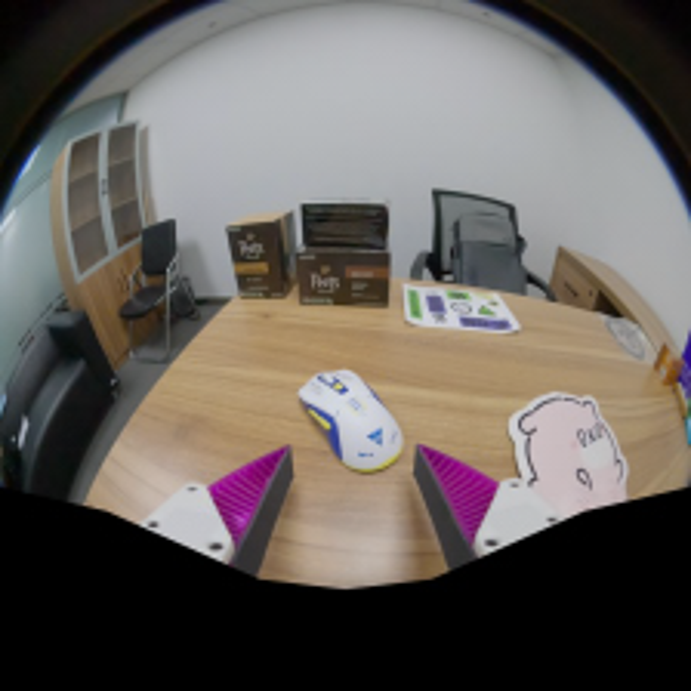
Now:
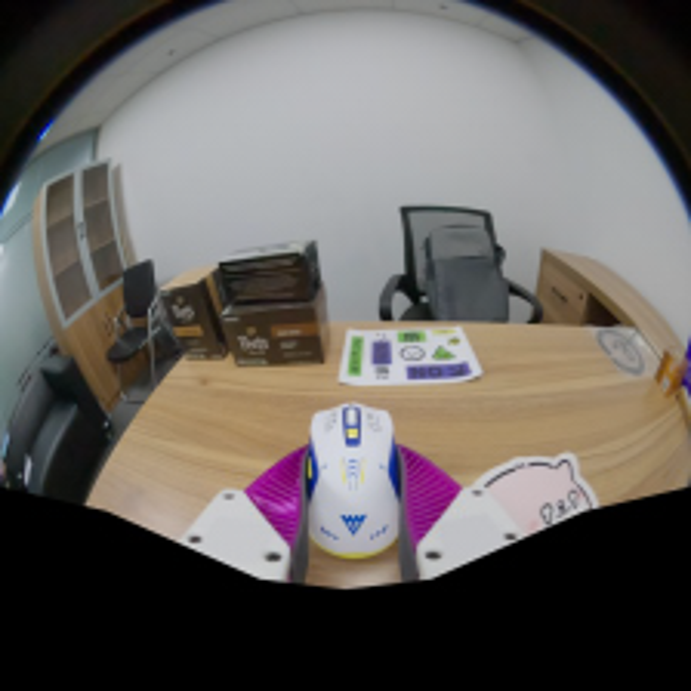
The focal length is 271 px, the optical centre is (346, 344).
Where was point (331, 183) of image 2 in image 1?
[365, 160]
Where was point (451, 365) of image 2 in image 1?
[495, 320]
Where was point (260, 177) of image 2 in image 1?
[295, 147]
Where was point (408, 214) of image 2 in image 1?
[439, 197]
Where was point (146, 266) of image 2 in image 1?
[167, 226]
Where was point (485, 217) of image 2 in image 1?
[510, 210]
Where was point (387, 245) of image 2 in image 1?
[413, 224]
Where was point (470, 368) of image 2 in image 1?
[510, 324]
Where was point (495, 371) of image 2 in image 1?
[529, 330]
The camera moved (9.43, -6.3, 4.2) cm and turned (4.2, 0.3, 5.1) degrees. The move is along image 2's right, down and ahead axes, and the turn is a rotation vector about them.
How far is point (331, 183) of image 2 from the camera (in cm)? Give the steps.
In image 1: (365, 160)
Lens distortion: too large to triangulate
Estimated depth: about 130.8 cm
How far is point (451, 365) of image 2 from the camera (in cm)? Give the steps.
In image 1: (495, 320)
Lens distortion: too large to triangulate
Estimated depth: about 36.9 cm
